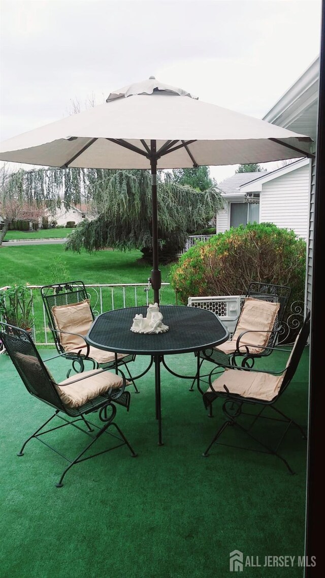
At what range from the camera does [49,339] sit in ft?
29.0

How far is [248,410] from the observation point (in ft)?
11.3

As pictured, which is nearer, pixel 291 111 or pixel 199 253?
pixel 291 111

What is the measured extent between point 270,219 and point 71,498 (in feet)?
27.6

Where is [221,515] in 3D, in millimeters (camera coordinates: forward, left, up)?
(2186, -316, -1221)

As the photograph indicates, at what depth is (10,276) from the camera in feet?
39.1

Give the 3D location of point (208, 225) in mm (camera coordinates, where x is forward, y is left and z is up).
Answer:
(14242, -1633, 2231)

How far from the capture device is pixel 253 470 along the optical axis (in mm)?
2586

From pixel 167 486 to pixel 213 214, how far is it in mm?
11175

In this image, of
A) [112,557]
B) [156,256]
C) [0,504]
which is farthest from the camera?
[156,256]

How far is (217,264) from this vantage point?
5820 millimetres

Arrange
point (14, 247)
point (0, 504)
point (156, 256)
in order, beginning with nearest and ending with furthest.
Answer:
point (0, 504), point (156, 256), point (14, 247)

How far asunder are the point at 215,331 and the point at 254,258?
275 centimetres

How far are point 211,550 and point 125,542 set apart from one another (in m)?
0.43

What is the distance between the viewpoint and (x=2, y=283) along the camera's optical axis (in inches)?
455

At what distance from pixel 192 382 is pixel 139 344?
1333 mm

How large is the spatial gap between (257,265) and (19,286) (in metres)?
3.18

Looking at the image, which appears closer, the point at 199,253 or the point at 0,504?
the point at 0,504

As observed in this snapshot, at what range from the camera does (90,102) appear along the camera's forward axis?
11250 mm

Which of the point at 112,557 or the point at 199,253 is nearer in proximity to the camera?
the point at 112,557

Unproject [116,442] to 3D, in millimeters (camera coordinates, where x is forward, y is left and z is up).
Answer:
(2975, 341, -1126)

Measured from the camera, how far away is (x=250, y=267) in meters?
5.71

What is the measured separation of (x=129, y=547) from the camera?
198 centimetres
